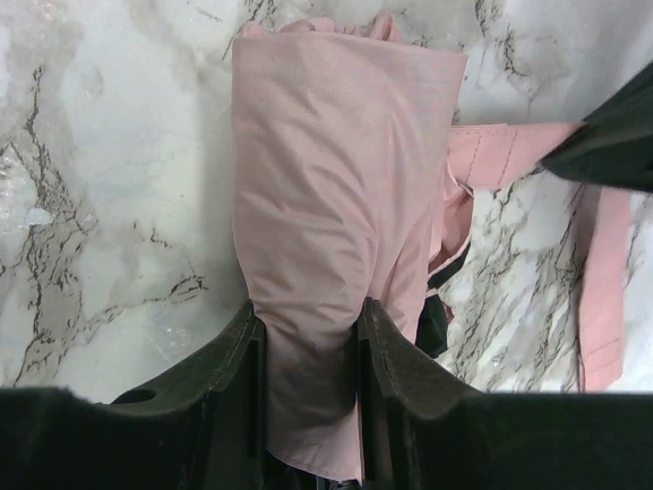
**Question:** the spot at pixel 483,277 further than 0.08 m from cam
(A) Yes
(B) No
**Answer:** (A) Yes

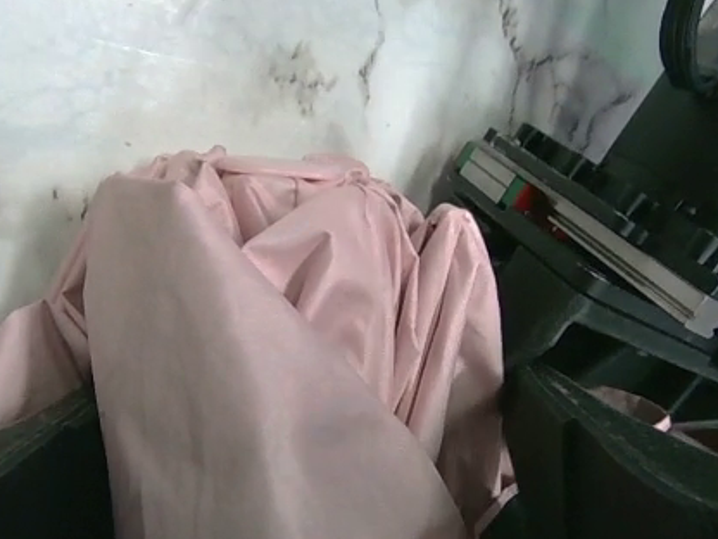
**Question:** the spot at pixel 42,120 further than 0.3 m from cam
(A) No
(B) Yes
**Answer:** (A) No

